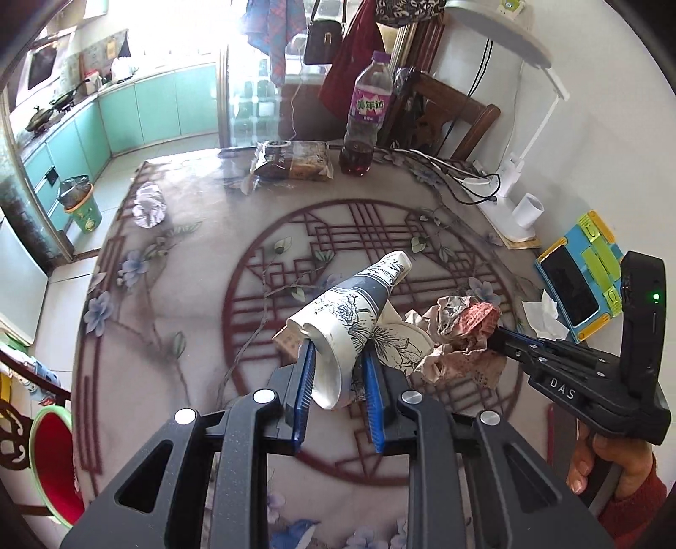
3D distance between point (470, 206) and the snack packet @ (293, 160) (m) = 0.383
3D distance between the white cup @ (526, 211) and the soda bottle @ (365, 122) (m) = 0.395
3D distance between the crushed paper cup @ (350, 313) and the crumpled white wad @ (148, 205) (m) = 0.370
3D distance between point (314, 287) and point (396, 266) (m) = 0.176
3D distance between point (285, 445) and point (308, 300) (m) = 0.246
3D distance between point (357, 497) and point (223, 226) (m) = 0.385
